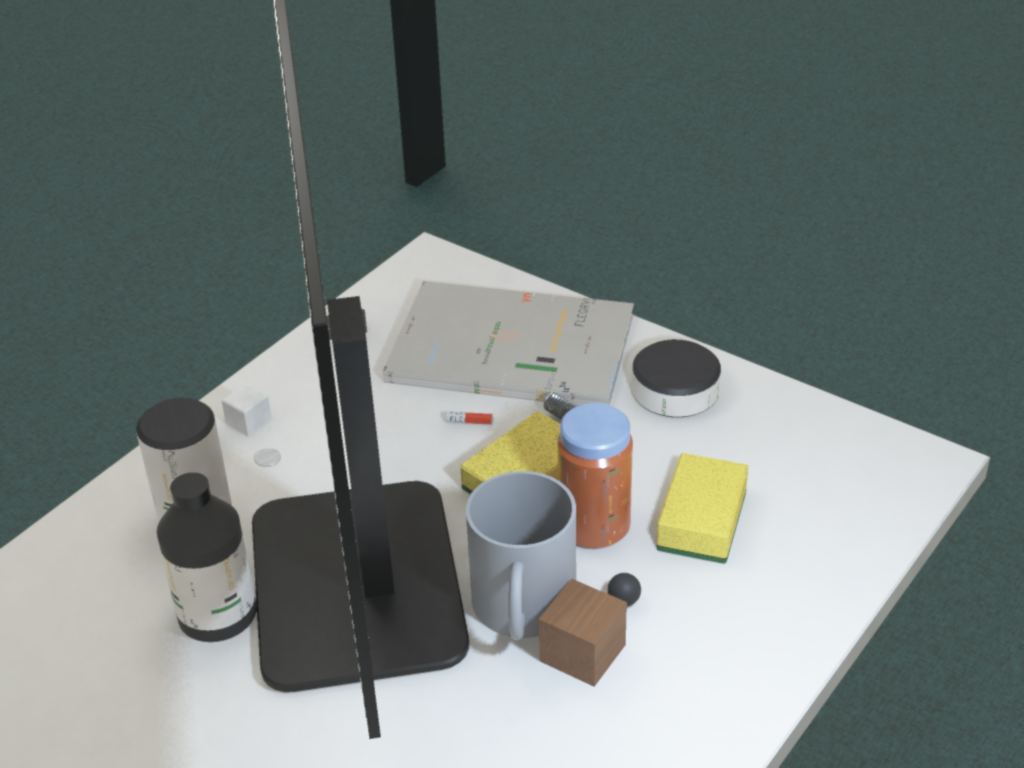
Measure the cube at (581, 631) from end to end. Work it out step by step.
Actual size ≈ 7.2 cm
Edge pixels: (563, 672), (601, 591)
Apparent size = sqrt((601 - 563)^2 + (672 - 591)^2) = 89 px
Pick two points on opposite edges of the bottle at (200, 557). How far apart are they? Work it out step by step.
Actual size ≈ 6.5 cm
Edge pixels: (164, 565), (245, 548)
Apparent size = sqrt((245 - 164)^2 + (565 - 548)^2) = 83 px
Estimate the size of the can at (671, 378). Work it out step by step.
Actual size ≈ 8.3 cm
Edge pixels: (632, 378), (720, 378)
Apparent size = 720 - 632 = 88 px
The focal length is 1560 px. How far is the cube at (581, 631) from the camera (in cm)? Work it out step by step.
Distance from the camera = focal length * actual size / apparent size = 1560 * 7.2 / 89 = 126.2 cm
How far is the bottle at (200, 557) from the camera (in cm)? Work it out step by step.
Distance from the camera = focal length * actual size / apparent size = 1560 * 6.5 / 83 = 122.2 cm
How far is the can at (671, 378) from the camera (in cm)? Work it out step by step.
Distance from the camera = focal length * actual size / apparent size = 1560 * 8.3 / 88 = 147.1 cm
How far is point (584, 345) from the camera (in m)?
1.551
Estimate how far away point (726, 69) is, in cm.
368.3
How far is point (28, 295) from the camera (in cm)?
305.5
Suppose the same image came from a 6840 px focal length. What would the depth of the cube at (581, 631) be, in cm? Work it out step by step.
Distance from the camera = focal length * actual size / apparent size = 6840 * 7.2 / 89 = 553.3 cm
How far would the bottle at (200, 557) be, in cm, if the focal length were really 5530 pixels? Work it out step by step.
Distance from the camera = focal length * actual size / apparent size = 5530 * 6.5 / 83 = 433.1 cm
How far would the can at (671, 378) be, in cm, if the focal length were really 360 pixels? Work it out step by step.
Distance from the camera = focal length * actual size / apparent size = 360 * 8.3 / 88 = 34.0 cm
